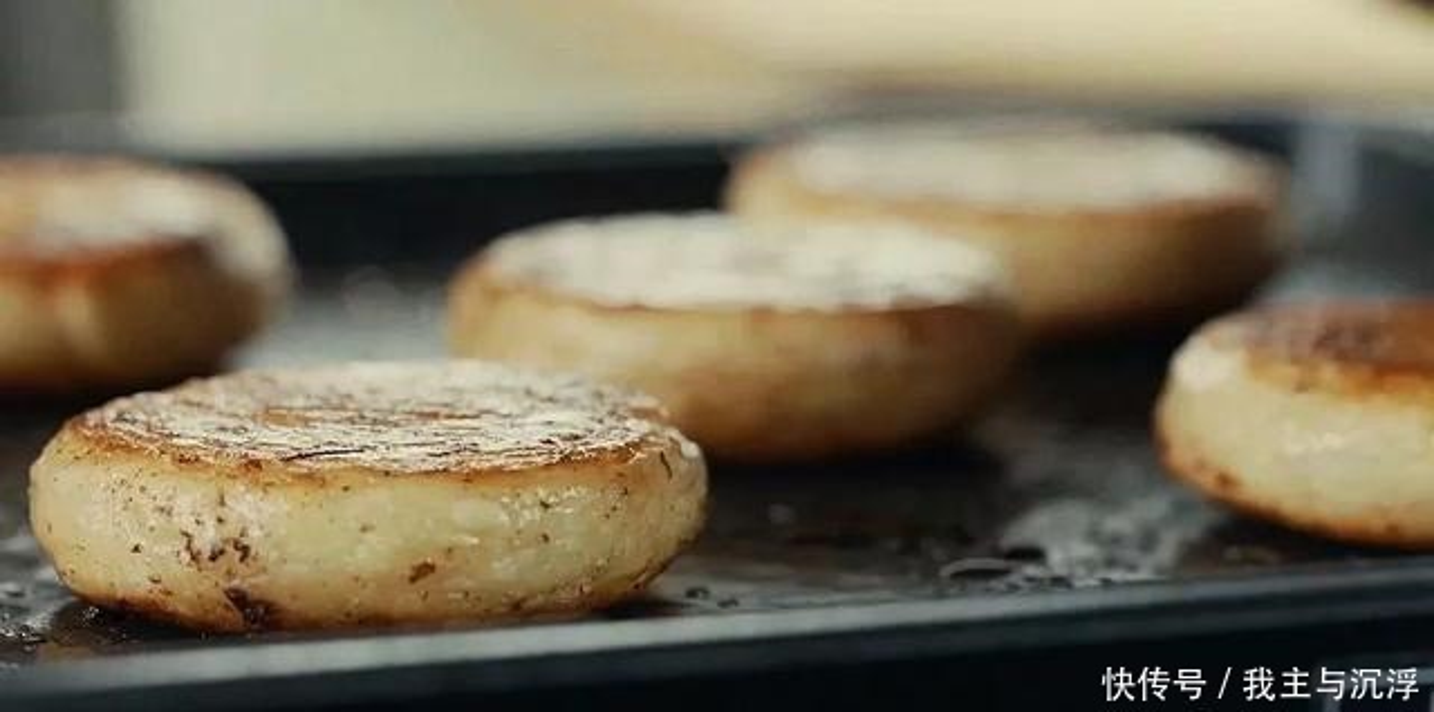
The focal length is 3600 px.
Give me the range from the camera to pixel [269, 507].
about 42.3 centimeters
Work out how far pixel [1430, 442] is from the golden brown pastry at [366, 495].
about 14.5 centimeters
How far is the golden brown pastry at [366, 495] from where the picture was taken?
about 42.2 centimeters
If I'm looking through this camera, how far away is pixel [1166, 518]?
about 51.4 centimeters
